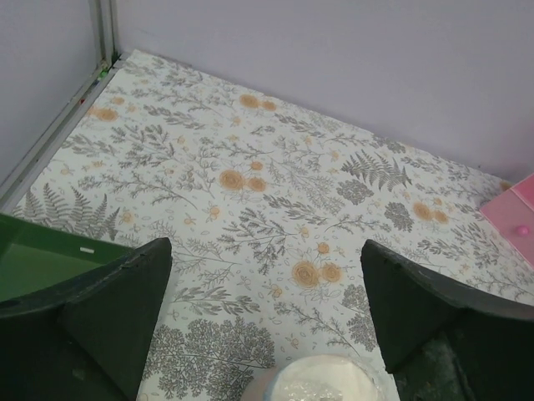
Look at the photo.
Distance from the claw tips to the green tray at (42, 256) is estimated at 334mm.
